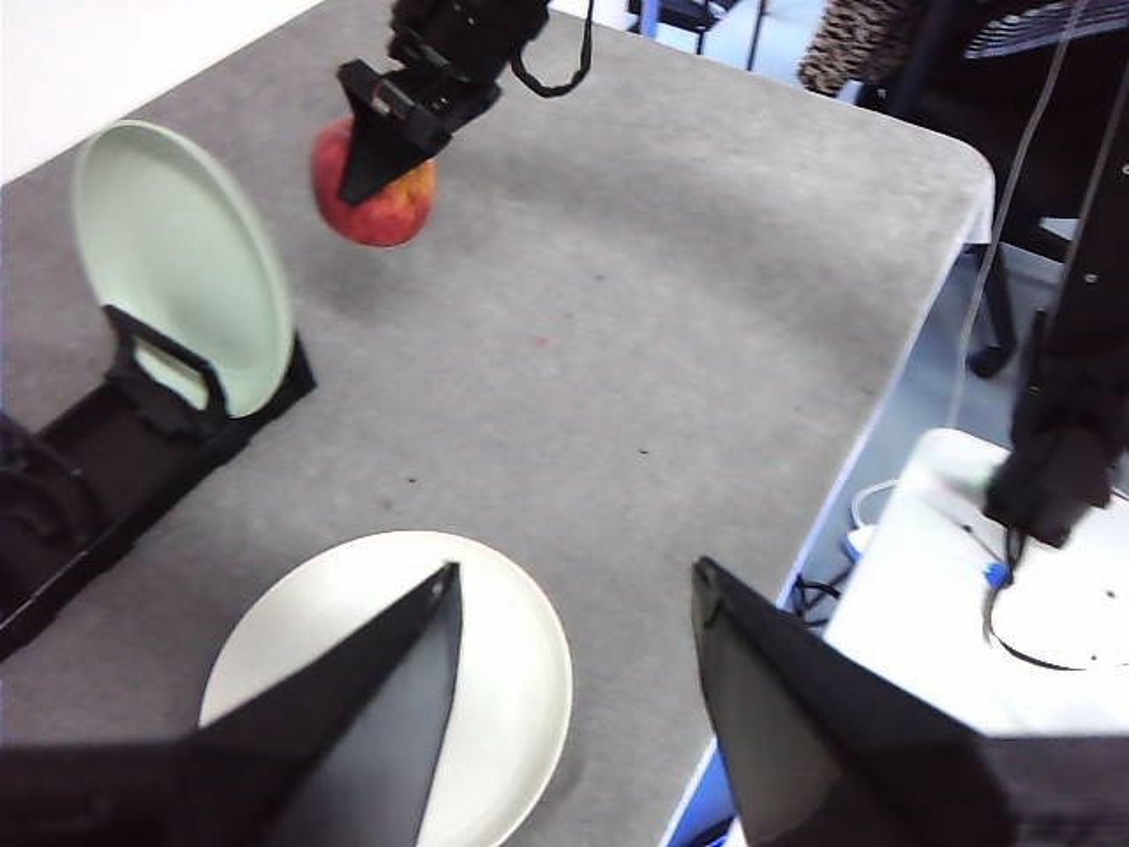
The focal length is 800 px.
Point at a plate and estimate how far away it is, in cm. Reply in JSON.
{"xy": [173, 246], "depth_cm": 54.4}
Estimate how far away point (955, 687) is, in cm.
47.9
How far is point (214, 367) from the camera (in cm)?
52.2
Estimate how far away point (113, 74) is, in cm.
78.1
